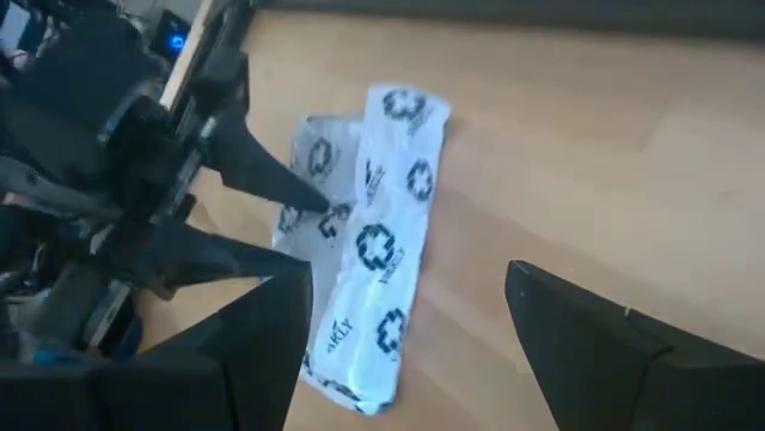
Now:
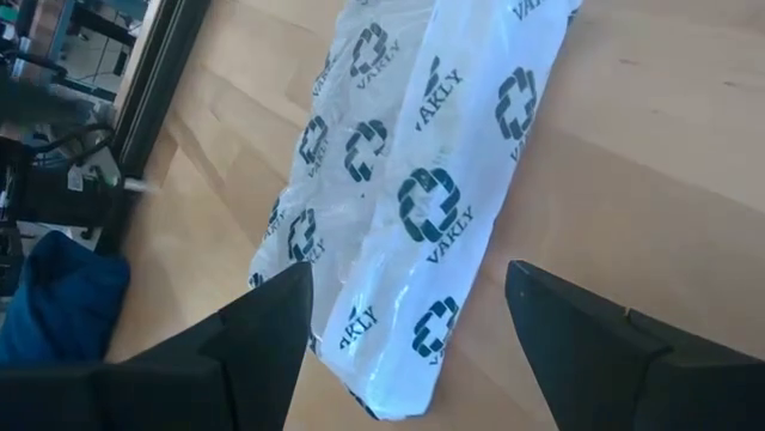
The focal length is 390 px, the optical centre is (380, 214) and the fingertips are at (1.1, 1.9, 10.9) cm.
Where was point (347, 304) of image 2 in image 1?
[330, 320]
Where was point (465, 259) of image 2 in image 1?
[404, 281]
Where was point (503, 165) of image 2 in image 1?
[419, 219]
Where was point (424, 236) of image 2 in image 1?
[376, 266]
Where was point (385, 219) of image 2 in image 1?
[350, 259]
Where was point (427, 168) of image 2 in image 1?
[372, 223]
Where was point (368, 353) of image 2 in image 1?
[348, 351]
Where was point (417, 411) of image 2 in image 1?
[387, 398]
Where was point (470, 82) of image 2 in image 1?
[390, 173]
